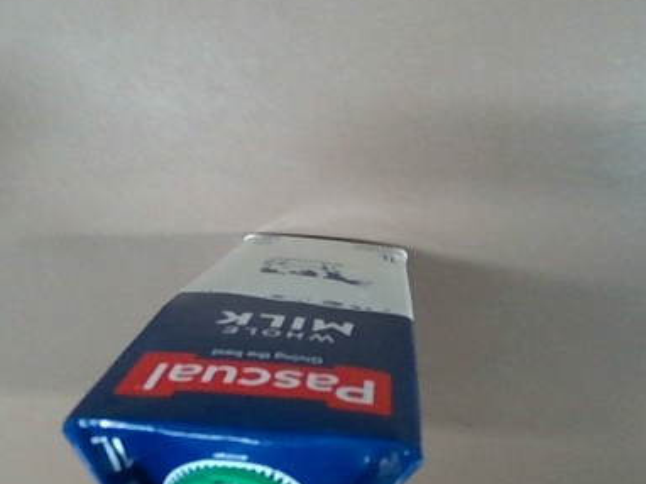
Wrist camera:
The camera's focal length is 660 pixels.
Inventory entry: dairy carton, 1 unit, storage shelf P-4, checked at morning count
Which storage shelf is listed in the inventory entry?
The entry lists storage shelf P-4.
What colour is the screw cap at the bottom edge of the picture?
Green.
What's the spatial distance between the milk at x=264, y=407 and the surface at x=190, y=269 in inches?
~7.8 inches.
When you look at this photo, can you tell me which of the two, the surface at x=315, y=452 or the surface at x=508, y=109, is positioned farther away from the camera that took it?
The surface at x=508, y=109.
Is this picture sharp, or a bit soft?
It is a bit soft and grainy, though the larger lettering is still readable.
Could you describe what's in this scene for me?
A carton of Pascual whole milk stands on a plain beige-grey surface, seen from above so its printing appears upside down. The carton is blue and white with a red brand label, and its cap is cut off by the bottom edge of the photo. Nothing else is on the surface around it.
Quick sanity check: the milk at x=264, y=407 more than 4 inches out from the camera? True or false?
True.
